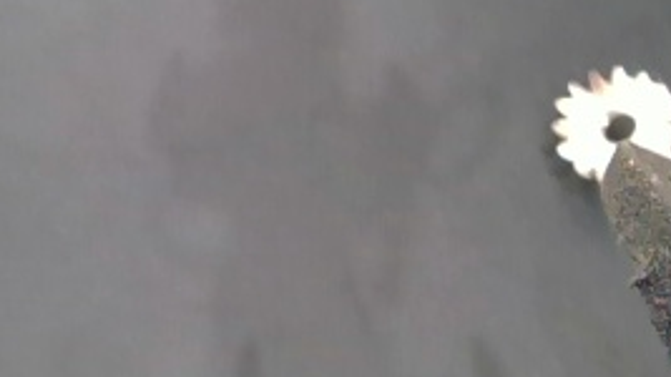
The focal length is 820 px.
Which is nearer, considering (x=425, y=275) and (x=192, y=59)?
(x=425, y=275)

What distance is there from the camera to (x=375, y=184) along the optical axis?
39.5 cm

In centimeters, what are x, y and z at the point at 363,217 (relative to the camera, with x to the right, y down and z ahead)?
(1.2, 1.4, 39.2)

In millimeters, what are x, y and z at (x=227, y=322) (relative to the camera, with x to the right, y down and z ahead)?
(-52, 64, 386)

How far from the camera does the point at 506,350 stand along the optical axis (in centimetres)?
37.6

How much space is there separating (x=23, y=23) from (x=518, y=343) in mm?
299

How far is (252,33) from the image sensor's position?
41.4 cm

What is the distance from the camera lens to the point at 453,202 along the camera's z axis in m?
0.390

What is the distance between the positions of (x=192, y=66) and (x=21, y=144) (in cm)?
9.9

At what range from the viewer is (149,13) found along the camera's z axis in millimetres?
421

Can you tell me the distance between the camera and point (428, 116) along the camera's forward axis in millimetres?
399

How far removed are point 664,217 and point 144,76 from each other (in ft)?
1.104

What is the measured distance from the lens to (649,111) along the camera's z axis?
36.4cm

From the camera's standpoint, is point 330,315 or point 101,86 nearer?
point 330,315

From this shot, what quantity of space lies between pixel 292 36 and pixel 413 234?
116 mm

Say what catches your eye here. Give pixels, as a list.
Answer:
- larger gear (614, 124)

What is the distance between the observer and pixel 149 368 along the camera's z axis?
0.384 m

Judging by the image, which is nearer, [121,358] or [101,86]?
[121,358]
